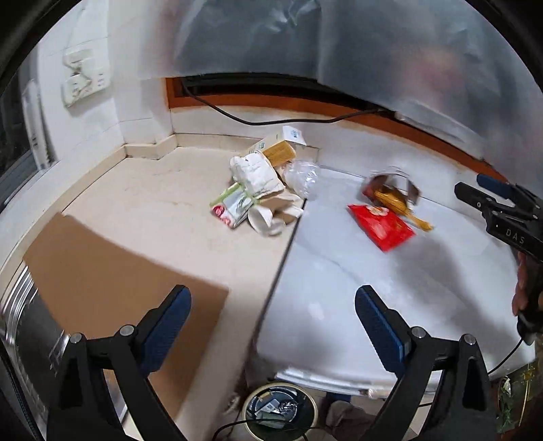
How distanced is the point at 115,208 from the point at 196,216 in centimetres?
19.5

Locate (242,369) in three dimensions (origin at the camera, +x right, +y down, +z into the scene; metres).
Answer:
(-0.028, 0.138, 0.173)

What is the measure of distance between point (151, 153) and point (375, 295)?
58.8 centimetres

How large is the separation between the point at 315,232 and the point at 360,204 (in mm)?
126

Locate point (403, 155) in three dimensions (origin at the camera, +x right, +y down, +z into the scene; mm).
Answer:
(280, -158, 357)

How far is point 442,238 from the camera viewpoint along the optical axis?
304 mm

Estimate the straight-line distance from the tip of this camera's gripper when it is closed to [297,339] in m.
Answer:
0.108

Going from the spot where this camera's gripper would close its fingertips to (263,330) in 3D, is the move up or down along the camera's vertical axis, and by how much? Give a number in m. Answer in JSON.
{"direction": "down", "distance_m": 0.072}

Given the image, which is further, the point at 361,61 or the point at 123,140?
the point at 123,140

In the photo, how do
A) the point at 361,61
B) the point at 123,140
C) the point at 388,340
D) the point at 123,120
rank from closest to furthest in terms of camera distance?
the point at 388,340 → the point at 361,61 → the point at 123,120 → the point at 123,140

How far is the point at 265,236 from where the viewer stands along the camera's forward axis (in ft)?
0.970

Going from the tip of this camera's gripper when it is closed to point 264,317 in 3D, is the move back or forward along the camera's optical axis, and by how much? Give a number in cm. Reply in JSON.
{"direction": "forward", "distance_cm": 8.5}

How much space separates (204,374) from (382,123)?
1.588 feet

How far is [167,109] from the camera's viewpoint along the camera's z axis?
0.446 m

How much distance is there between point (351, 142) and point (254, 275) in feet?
1.092

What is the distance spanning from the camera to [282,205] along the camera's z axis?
0.296 metres

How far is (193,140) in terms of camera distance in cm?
50.7

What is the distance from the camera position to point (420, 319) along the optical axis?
0.663ft

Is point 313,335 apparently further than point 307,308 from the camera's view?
No

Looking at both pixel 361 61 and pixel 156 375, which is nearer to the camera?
pixel 156 375

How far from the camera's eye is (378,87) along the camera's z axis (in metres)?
0.236

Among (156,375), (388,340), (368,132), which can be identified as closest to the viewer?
(388,340)

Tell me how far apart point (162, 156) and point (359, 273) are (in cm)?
53.5

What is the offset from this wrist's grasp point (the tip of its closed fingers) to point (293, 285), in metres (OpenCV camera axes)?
(0.027, 0.032, 0.113)

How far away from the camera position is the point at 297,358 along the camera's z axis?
0.183 metres

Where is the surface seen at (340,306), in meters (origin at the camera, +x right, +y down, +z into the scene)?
(0.081, 0.090, 0.223)

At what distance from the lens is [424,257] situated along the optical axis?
0.899ft
